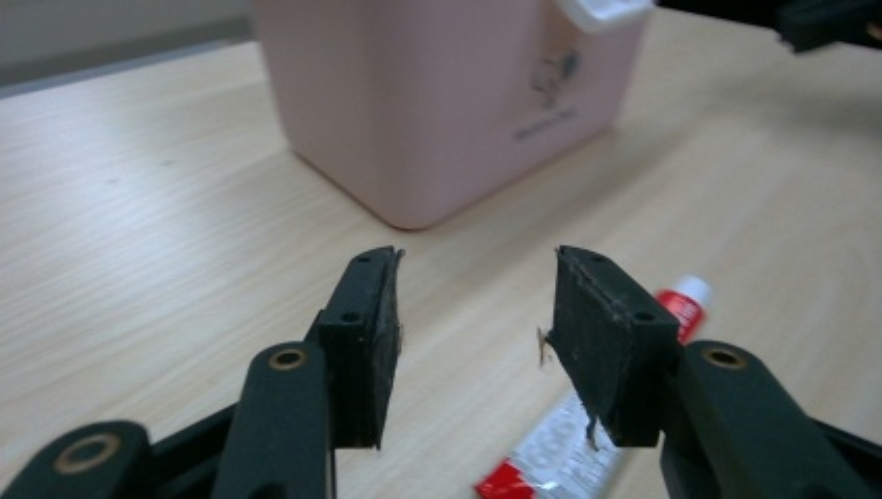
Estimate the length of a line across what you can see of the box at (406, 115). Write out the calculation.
Physical size ≈ 23.2 cm
Edge pixels: (279, 115), (616, 115)
Apparent size = 616 - 279 = 337 px
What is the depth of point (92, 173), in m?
0.290
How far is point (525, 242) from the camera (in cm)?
24.2
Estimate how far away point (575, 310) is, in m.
0.093
